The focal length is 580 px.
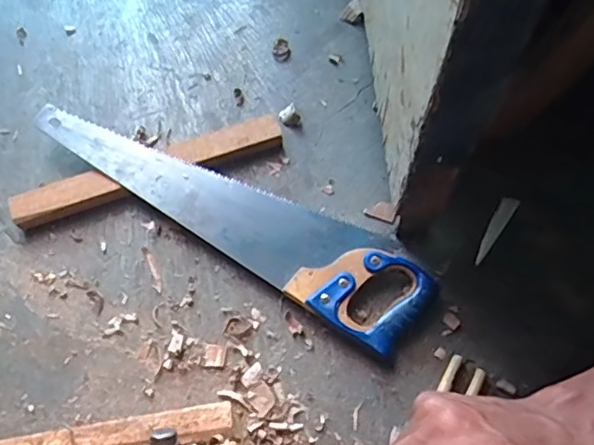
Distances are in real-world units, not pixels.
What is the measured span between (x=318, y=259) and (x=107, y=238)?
0.236 meters

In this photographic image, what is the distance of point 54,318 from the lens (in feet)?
2.021

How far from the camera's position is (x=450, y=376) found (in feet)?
1.942

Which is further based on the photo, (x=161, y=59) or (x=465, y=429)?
(x=161, y=59)

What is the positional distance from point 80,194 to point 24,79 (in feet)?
0.637

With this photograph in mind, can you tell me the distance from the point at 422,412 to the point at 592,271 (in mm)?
426

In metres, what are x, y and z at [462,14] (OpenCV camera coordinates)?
(0.098, -0.124, 0.346)

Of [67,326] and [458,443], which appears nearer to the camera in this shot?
[458,443]

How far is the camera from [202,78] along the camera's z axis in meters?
0.729

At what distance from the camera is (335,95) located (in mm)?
720

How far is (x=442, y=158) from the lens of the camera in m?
0.499

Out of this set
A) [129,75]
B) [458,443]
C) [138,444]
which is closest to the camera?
[458,443]

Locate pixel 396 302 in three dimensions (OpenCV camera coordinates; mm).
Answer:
(104, 83, 608)

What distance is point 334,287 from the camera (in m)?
0.607

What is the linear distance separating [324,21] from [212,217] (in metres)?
0.303

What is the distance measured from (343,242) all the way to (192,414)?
0.235 meters

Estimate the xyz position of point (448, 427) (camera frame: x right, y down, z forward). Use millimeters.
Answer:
(70, 95, 269)

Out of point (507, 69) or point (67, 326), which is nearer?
point (507, 69)

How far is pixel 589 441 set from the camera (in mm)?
286

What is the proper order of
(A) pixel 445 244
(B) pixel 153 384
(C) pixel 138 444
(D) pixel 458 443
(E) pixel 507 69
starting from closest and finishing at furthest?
(D) pixel 458 443 → (E) pixel 507 69 → (C) pixel 138 444 → (B) pixel 153 384 → (A) pixel 445 244

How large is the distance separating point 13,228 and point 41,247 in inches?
1.60

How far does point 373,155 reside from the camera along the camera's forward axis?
0.693 metres

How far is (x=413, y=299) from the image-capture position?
1.962ft
